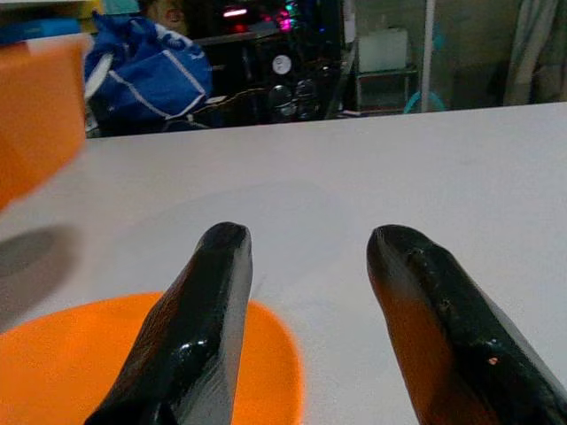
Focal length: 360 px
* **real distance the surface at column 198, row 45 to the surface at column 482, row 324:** 37 inches
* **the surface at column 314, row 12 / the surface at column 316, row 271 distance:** 40 inches
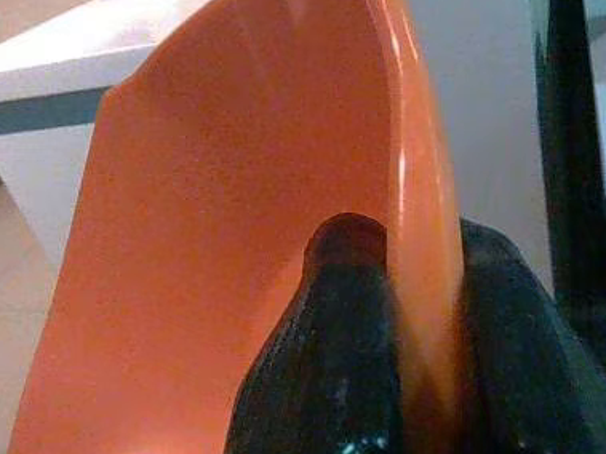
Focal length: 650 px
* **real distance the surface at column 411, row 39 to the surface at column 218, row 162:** 5 inches
